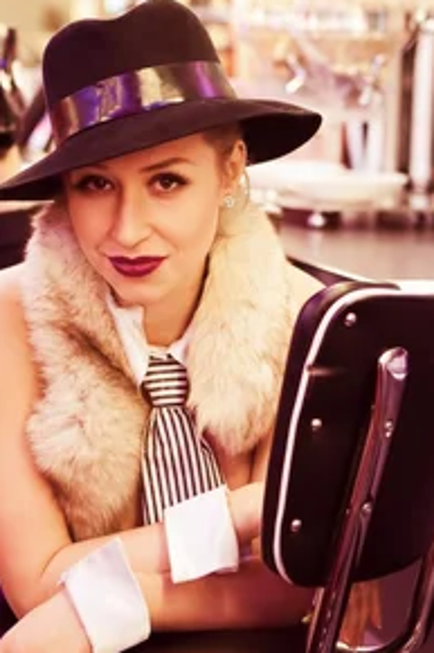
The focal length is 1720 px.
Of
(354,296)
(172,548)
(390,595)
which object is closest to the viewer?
(354,296)

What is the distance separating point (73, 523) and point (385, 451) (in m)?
0.45

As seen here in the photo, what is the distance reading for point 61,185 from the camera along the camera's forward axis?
76.9 inches

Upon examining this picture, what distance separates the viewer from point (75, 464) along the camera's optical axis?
73.0 inches

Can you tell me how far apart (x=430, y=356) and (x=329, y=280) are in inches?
34.9

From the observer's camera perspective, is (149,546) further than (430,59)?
No

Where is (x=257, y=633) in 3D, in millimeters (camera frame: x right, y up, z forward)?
(42, -318, 1815)

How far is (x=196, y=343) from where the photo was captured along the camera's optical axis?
193 centimetres

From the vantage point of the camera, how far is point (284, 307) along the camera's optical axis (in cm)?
197

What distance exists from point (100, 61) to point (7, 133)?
878 mm

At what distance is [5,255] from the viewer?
2.67 meters

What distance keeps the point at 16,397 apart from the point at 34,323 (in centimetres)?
8

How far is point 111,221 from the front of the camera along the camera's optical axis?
187cm

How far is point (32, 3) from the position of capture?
713 inches

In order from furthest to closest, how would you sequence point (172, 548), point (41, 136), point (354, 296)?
1. point (41, 136)
2. point (172, 548)
3. point (354, 296)

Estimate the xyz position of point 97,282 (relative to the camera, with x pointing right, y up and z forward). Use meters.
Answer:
(-0.13, 0.05, 1.93)

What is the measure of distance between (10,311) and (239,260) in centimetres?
27

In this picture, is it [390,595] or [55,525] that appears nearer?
[55,525]

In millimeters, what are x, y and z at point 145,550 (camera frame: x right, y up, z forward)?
(-75, -233, 1814)

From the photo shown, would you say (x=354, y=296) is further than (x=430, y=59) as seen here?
No

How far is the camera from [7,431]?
1879 mm

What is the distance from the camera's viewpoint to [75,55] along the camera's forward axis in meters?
1.88

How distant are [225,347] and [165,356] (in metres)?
0.08
